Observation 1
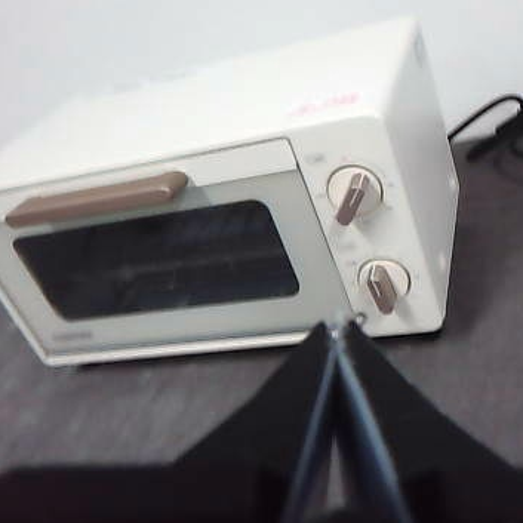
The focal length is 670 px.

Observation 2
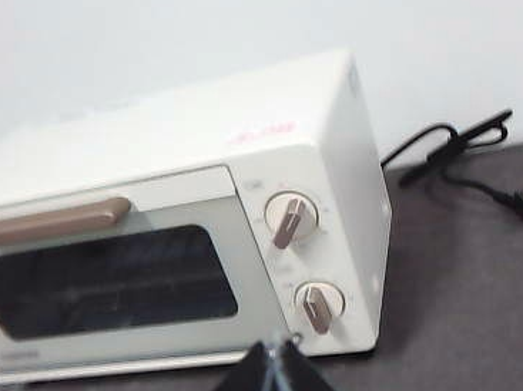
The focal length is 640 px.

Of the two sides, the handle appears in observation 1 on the left.
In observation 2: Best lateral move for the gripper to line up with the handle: left.
